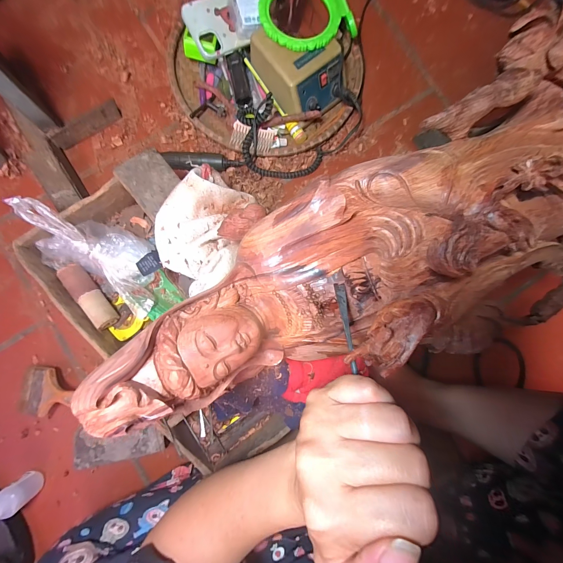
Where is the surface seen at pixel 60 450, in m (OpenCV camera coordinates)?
(-0.343, 0.262, 0.418)

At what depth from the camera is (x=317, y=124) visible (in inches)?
19.41

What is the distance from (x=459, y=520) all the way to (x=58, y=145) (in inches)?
29.86

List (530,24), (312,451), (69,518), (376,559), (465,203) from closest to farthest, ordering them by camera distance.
1. (376,559)
2. (312,451)
3. (465,203)
4. (530,24)
5. (69,518)

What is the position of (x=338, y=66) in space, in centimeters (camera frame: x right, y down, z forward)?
(9.3, -35.2, 44.1)

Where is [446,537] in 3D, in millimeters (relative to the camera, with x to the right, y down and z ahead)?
(183, 283, 298)

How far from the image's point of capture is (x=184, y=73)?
474 millimetres

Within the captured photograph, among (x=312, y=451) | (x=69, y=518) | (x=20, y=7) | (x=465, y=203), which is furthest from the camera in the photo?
(x=20, y=7)

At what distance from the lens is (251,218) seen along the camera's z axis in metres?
0.24

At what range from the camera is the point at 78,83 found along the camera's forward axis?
0.47 metres

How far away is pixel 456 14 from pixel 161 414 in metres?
0.80

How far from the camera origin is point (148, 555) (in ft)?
0.78

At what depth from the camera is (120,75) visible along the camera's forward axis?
47.5 cm

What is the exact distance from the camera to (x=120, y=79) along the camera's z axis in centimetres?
47.4

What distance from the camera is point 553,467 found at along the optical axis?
225 millimetres

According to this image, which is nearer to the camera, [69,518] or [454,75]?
[69,518]

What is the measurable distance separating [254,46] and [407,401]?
584 millimetres

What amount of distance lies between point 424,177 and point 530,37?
183 mm

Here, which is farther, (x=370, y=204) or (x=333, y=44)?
(x=333, y=44)

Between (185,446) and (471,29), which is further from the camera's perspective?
(471,29)

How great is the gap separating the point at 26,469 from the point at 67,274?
32.3 centimetres

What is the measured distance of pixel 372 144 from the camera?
49.8 centimetres

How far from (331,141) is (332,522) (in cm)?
52.9
